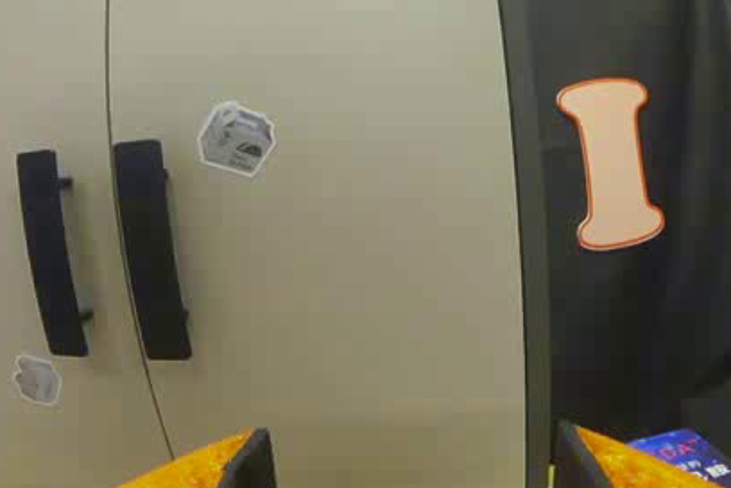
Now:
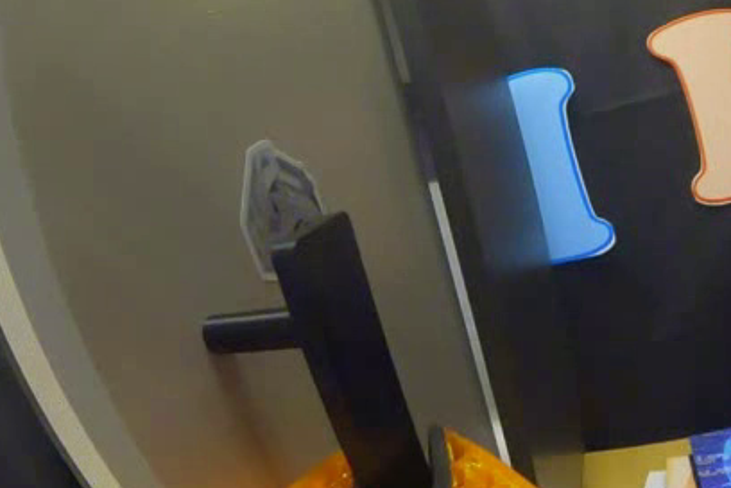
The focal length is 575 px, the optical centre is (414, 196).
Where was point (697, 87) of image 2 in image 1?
[594, 143]
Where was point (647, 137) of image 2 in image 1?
[542, 180]
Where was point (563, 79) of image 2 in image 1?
hidden
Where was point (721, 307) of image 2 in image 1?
[587, 342]
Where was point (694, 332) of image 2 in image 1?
[562, 364]
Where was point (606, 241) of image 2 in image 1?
hidden
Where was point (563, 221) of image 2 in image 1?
hidden
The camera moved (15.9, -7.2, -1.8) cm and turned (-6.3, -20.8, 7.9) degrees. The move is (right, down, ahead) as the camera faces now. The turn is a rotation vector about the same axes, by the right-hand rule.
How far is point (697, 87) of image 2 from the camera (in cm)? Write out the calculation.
Same point in image 1: (594, 143)
Lens distortion: too large to triangulate
Estimated depth ≈ 74.9 cm
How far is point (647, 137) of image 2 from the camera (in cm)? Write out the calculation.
Same point in image 1: (542, 180)
Lens distortion: too large to triangulate
Estimated depth ≈ 77.3 cm
